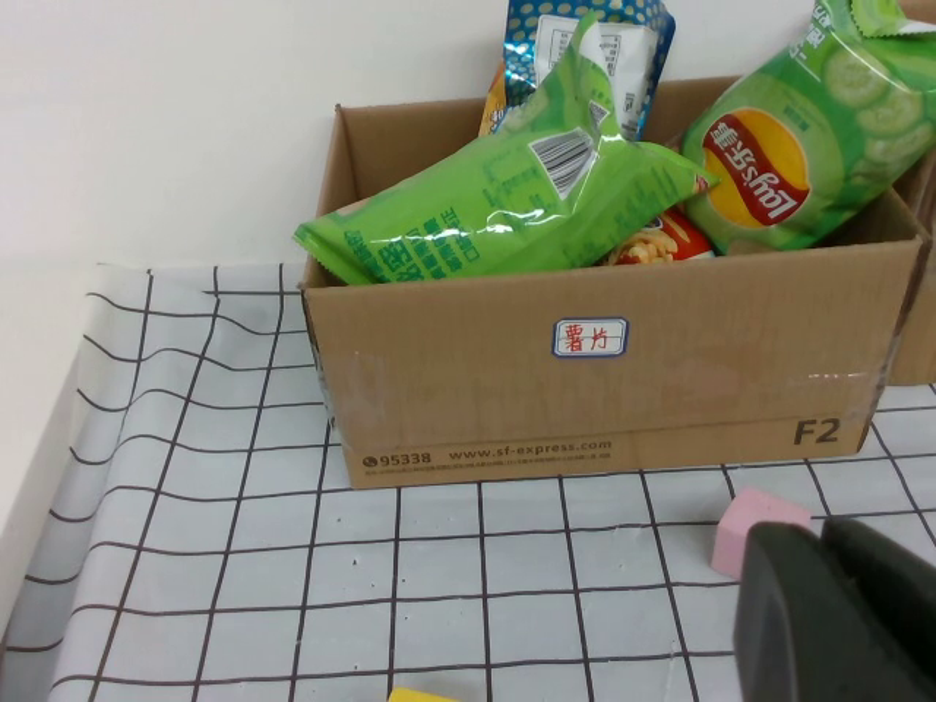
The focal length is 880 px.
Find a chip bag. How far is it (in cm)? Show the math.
Position in the image: (810, 135)
Edges: (759, 69), (881, 192)
Apparent span = sqrt((881 - 759)**2 + (192 - 69)**2) = 173 px
Actual span ~ 9.0 cm
Depth = focal length * actual span / apparent span = 880 * 9.0 / 173 = 45.8 cm
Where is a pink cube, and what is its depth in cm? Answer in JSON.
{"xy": [755, 505], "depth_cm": 46.1}
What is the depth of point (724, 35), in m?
0.594
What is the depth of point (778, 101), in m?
0.450
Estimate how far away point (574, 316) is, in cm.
44.6
